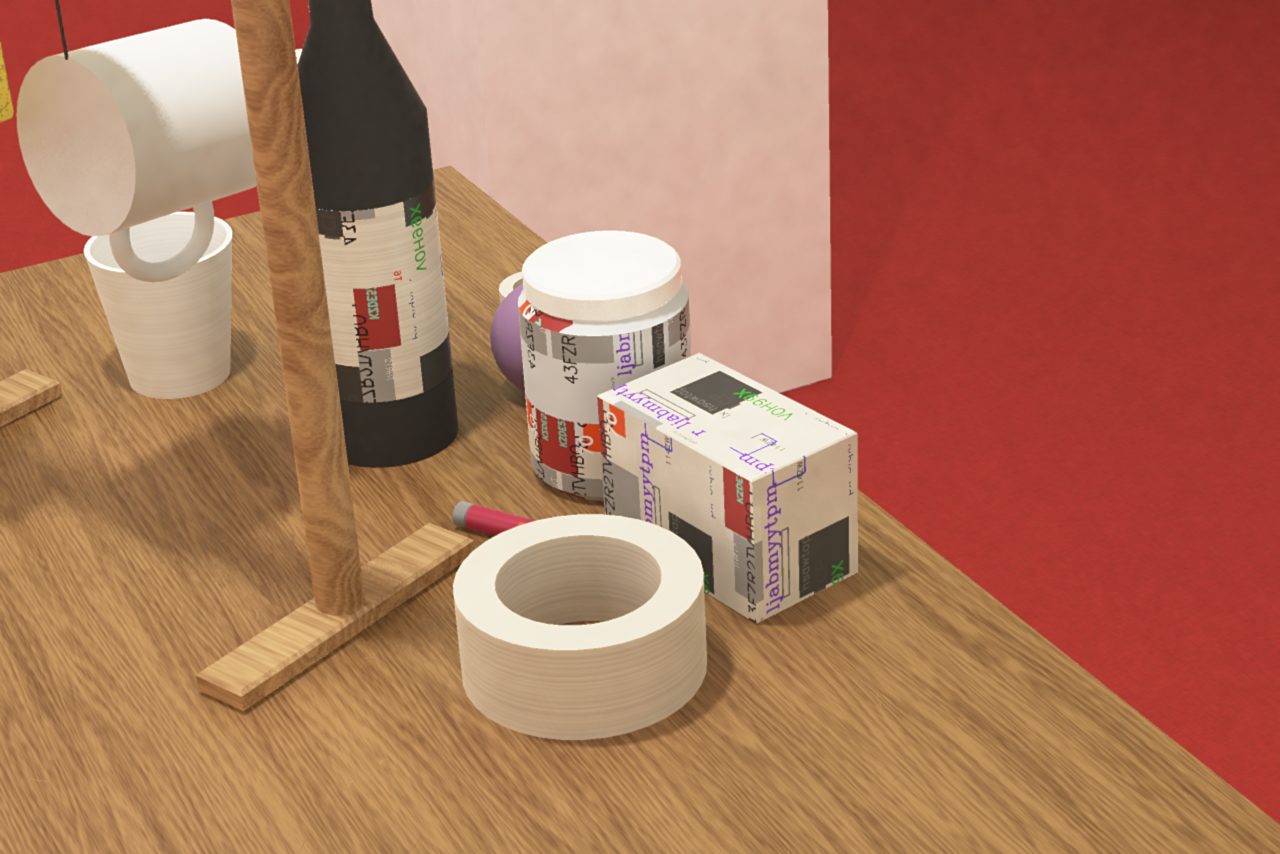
[request] What depth does the camera see pixel 69,660 at? (in meters) Reply in plain English.
[reply] I'd say 1.101 m.
[request] Measure the cup seen at 170,315 to the box seen at 734,481, straight line. (in meters) Reply in plain English.
[reply] Around 0.390 m, point to point.
[request] I'd like the distance from the camera to the cup seen at 170,315. (in meters) Reply in plain English.
[reply] 1.298 m, roughly.
[request] camera to the mug seen at 139,136 distance pls
(in meters) Reply in plain English.
[reply] I'd say 1.060 m.
[request] camera to pixel 1015,493 distance pls
(in meters) Reply in plain English.
[reply] Estimated at 2.489 m.
[request] is pixel 318,544 behind pixel 250,206 depth-wise
Yes or no?
[reply] No
[request] Estimate depth: the jar seen at 593,341. (in meters) Reply in plain English.
[reply] 1.155 m or so.
